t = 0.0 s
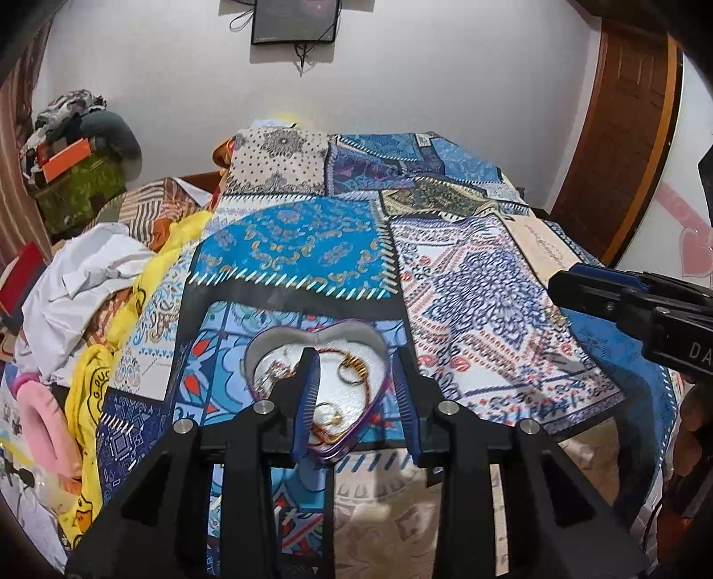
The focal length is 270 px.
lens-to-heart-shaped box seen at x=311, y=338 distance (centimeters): 19.4
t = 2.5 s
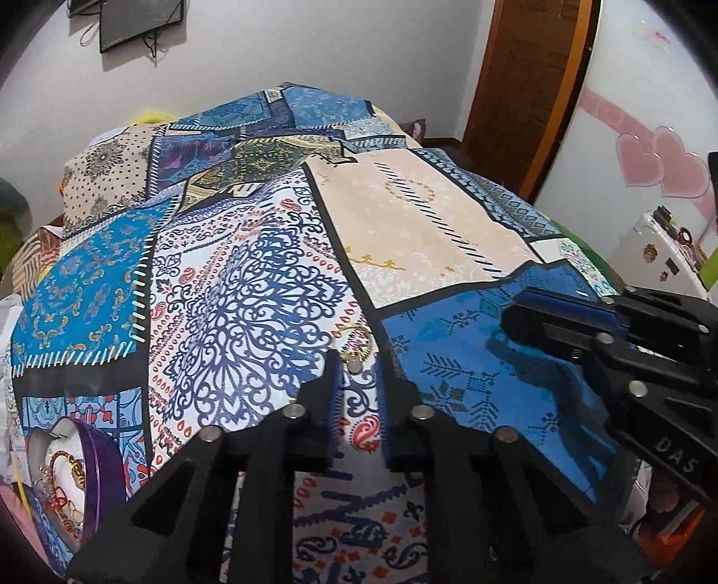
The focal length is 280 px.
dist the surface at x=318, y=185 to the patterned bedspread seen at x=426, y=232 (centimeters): 9.9
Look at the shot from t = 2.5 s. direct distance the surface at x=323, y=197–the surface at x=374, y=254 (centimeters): 7.4
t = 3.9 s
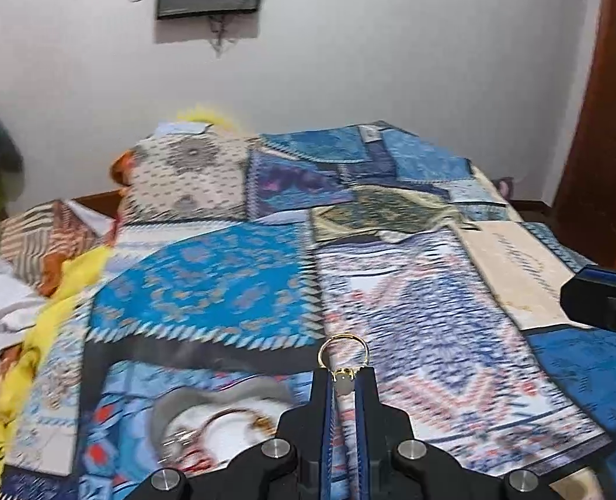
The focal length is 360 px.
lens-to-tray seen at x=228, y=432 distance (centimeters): 19.9
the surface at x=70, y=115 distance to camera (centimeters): 119.9
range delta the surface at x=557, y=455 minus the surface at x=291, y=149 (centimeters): -64.7
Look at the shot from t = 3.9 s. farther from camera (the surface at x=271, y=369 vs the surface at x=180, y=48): surface at x=180, y=48
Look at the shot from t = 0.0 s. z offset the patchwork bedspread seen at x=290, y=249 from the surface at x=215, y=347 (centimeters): 9.2
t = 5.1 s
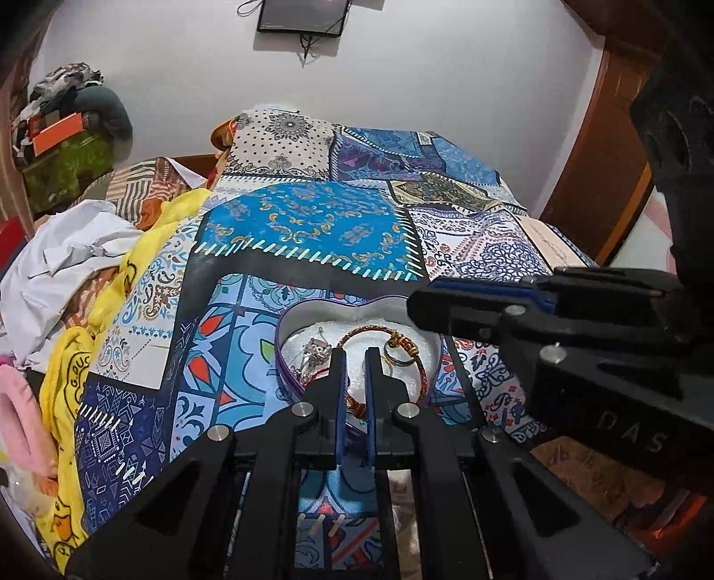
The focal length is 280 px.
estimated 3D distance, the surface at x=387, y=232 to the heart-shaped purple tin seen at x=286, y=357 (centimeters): 19.3
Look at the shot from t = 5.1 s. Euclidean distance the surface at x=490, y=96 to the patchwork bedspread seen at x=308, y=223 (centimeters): 170.3
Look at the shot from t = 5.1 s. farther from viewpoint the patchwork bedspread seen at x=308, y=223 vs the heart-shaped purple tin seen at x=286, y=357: patchwork bedspread
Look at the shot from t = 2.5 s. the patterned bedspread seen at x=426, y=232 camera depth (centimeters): 21.5
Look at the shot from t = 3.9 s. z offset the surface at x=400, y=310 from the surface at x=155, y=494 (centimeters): 24.5
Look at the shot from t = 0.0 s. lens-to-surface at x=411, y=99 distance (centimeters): 121.9
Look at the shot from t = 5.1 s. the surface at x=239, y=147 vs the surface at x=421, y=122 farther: surface at x=421, y=122
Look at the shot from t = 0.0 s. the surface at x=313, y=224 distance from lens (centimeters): 33.8
